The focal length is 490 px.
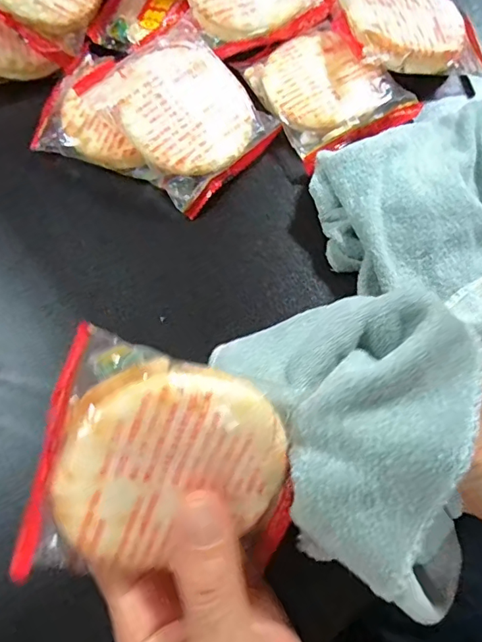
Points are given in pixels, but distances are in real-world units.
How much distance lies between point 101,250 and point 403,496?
8.90 inches

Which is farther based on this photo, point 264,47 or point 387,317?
point 264,47

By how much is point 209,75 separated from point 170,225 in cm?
9.5

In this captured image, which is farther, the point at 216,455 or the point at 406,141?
the point at 406,141

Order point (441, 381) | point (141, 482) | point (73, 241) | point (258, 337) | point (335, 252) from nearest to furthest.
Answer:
point (141, 482)
point (441, 381)
point (258, 337)
point (335, 252)
point (73, 241)

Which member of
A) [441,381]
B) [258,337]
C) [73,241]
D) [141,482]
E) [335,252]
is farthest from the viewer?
[73,241]

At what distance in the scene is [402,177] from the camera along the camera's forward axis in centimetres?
26.8

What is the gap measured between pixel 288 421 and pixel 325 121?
0.675ft

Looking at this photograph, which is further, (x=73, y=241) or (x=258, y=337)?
(x=73, y=241)

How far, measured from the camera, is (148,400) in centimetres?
15.1

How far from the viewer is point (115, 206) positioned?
1.051ft

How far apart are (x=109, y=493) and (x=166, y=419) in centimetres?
3.1

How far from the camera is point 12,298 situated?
11.69 inches

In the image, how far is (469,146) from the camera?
282 mm

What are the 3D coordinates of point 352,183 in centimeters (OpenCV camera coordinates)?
(6.0, -7.4, 26.6)

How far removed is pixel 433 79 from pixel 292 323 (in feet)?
0.71

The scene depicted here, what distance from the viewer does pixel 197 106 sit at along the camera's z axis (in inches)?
11.68

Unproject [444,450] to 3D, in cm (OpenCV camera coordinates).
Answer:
(7.3, 4.7, 17.6)

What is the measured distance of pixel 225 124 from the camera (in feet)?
0.98

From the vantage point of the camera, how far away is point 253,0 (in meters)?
0.32

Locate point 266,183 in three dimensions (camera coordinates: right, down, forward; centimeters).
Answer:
(1.6, -8.8, 31.3)

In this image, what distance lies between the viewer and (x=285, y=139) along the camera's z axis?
0.31 metres

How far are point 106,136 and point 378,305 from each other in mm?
213
